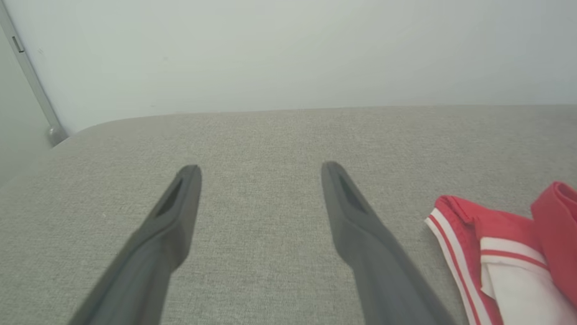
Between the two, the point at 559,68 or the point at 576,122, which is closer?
the point at 576,122

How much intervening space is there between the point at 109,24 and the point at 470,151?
0.722 m

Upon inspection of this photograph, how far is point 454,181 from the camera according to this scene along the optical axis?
0.982 feet

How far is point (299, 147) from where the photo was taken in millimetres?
372

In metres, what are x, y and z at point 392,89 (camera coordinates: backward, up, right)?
(-0.664, 0.159, 0.227)

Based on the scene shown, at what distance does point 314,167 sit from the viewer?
33.2 centimetres

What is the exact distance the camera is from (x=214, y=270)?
0.232 m

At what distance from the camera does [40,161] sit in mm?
412

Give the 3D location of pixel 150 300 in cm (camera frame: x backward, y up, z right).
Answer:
(-6.8, -3.1, -3.1)

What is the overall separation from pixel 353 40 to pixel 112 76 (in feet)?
1.841

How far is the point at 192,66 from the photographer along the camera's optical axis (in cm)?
67.3

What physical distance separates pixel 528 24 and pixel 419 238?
0.589m

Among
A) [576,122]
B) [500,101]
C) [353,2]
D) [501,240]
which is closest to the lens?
[501,240]

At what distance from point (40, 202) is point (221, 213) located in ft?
0.700

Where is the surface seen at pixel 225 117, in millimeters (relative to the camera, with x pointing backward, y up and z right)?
(-484, 73, -101)

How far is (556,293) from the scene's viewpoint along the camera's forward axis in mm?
178

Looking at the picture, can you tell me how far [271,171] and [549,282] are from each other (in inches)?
9.32

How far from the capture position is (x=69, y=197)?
318mm

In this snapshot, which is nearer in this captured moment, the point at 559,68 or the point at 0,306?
the point at 0,306

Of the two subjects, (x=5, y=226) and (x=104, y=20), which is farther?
(x=104, y=20)

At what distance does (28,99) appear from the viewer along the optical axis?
0.692 meters

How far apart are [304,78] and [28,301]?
0.582m

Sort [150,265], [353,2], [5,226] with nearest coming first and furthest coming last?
1. [150,265]
2. [5,226]
3. [353,2]
